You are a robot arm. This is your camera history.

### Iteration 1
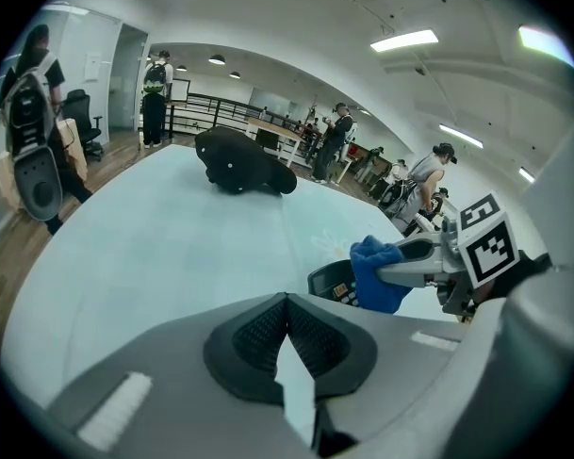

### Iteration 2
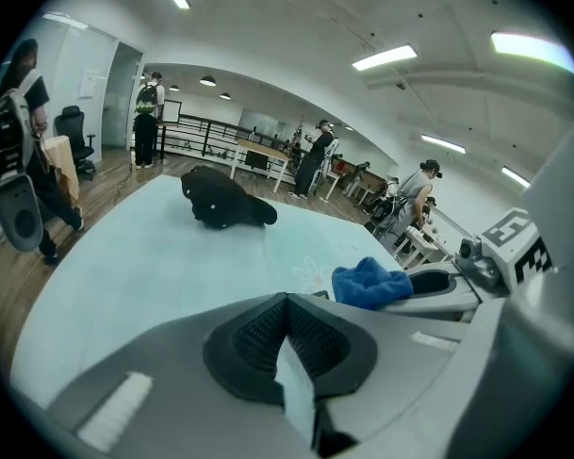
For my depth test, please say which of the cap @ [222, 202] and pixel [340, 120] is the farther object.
Pixel [340, 120]
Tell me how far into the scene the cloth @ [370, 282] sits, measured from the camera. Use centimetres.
11.6 cm
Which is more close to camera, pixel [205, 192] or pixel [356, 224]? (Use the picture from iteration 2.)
Pixel [205, 192]
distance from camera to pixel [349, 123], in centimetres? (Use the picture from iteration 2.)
303.7 cm
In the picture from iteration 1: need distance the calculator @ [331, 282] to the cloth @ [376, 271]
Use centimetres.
7.0 cm
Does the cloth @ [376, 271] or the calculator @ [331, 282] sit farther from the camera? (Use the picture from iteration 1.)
The calculator
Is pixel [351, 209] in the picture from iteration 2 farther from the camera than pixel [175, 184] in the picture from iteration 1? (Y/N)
Y
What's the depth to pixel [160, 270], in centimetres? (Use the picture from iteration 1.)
16.0 cm
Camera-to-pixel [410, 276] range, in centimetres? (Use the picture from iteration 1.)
13.9 cm
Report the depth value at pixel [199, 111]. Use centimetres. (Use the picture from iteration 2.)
426.9 cm
